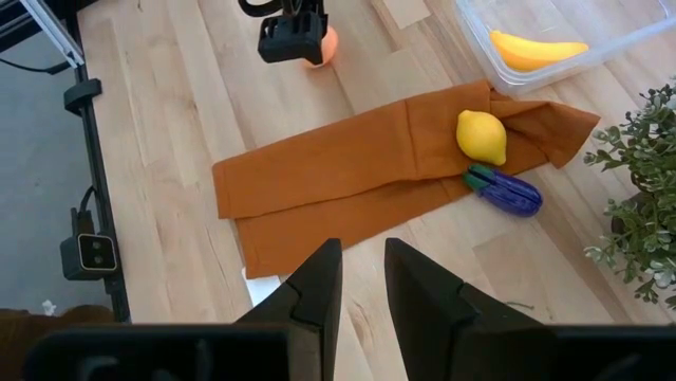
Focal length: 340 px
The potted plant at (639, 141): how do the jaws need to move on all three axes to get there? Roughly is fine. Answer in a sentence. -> In gripper coordinates, the offset from the fingertips to the potted plant at (639, 141) is 0.19 m right, 0.01 m up and 0.12 m forward.
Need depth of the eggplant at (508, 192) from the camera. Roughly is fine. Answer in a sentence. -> Relative to the camera, the eggplant at (508, 192) sits at a depth of 0.32 m.
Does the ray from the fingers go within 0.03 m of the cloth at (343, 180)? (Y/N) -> N.
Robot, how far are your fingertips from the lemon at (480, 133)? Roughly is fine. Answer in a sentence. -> Right now, the lemon at (480, 133) is 0.27 m from the gripper tips.
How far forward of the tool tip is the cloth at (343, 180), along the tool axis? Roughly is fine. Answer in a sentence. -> Moving straight along its axis, the tool tip reaches the level of the cloth at (343, 180) after 0.26 m.
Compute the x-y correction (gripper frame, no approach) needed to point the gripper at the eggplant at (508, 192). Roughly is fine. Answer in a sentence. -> To line the gripper up with the eggplant at (508, 192) in its own frame, it should move 0.15 m right and 0.06 m down.
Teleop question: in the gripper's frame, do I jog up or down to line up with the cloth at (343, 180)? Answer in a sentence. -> In the end effector's frame, the vertical direction toward the cloth at (343, 180) is down.
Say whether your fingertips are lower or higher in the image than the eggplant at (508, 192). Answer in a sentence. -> In the image, the fingertips appear lower than the eggplant at (508, 192).
